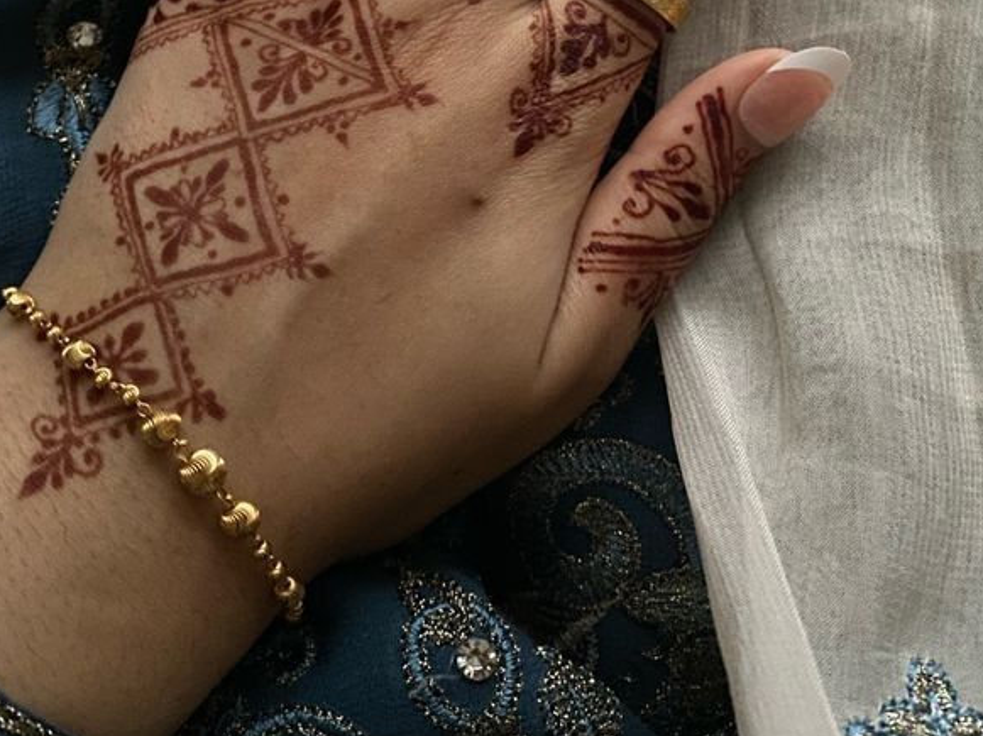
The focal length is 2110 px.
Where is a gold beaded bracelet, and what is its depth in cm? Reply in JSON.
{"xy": [173, 442], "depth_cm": 30.9}
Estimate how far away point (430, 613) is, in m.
0.314
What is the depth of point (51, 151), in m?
0.336
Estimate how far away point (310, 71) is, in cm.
32.8
